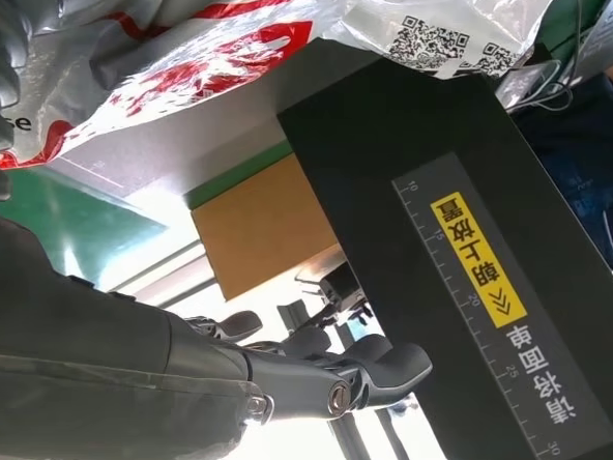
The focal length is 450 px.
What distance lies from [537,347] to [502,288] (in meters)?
0.042

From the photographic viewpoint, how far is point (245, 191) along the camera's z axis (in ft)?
1.684

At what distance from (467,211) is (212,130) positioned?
0.198m

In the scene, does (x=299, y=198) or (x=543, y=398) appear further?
(x=299, y=198)

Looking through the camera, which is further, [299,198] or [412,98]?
[299,198]

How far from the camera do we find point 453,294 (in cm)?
30.2

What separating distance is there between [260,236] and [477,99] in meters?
0.272

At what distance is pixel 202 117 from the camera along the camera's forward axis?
32.4cm

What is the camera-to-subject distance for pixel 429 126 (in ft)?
1.076

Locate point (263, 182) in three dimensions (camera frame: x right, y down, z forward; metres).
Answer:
(-0.048, -0.053, 0.504)

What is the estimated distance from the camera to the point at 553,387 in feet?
0.907

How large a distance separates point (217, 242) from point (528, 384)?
35.8 cm

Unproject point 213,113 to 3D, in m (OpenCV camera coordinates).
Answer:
(-0.067, -0.085, 0.324)

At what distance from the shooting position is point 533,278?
0.291 m

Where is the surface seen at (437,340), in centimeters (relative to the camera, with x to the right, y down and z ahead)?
(8.8, 7.4, 29.9)

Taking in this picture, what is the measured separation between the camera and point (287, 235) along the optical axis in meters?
0.489

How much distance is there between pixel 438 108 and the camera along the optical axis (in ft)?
1.078

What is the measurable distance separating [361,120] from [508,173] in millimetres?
113

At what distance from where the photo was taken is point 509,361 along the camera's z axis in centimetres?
28.5

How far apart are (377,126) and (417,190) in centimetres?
5.8
